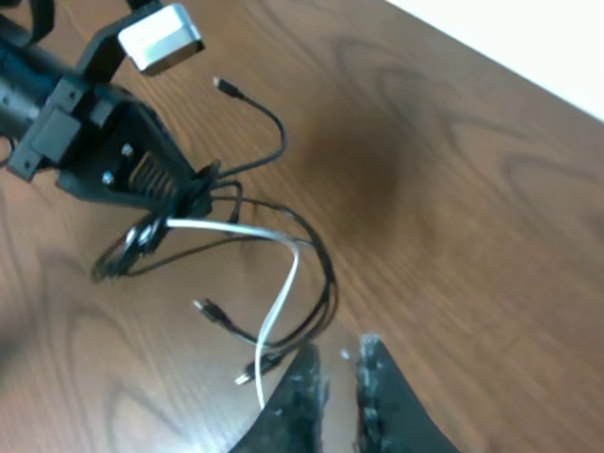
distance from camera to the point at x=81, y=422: 47.0 cm
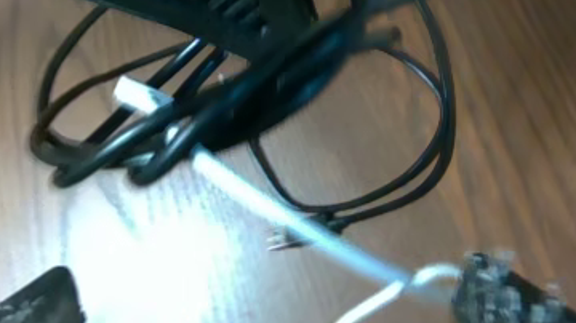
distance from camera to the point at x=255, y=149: 33.9 cm
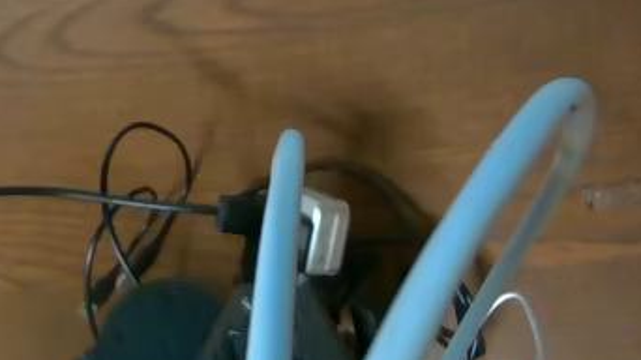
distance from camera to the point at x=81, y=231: 53.6 cm
